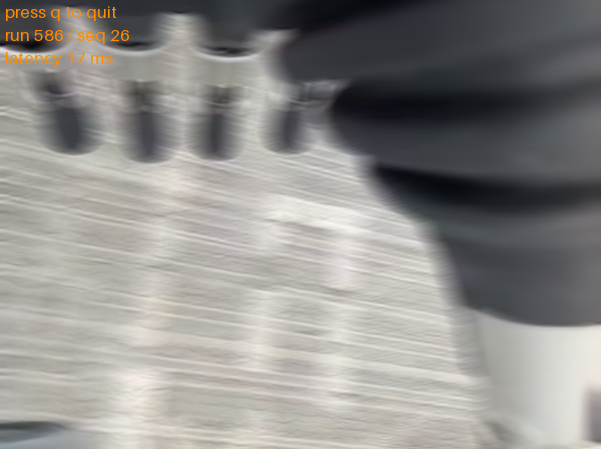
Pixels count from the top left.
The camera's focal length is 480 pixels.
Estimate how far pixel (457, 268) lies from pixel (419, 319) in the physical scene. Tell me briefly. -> Straight line: 0.723 m.
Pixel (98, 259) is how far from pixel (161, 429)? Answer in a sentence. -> It's about 0.238 m.
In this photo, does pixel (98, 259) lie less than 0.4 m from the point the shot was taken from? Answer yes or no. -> No
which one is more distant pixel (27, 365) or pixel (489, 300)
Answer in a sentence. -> Pixel (27, 365) lies farther out.
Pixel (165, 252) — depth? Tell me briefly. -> Somewhere near 0.661 m.
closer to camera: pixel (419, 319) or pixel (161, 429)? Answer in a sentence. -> Pixel (161, 429) sits closer.
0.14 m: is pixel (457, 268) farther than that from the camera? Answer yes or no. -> No
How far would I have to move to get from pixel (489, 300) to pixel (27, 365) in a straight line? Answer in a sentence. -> They're about 0.650 m apart.
